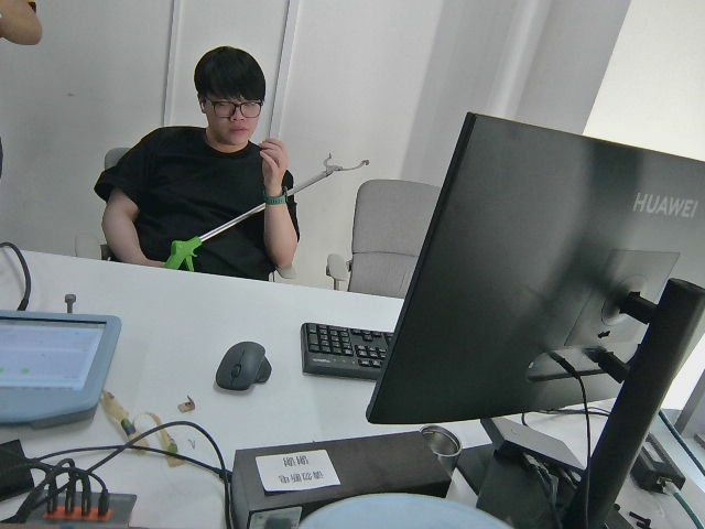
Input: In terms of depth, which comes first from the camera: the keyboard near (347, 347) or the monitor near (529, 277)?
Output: monitor
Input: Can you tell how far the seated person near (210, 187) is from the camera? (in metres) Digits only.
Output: 1.407
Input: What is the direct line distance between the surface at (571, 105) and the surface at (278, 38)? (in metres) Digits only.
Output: 1.131
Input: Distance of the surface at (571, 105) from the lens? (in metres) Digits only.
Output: 1.685
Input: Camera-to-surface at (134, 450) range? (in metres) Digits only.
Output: 0.594
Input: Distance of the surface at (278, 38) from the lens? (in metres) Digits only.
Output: 2.013
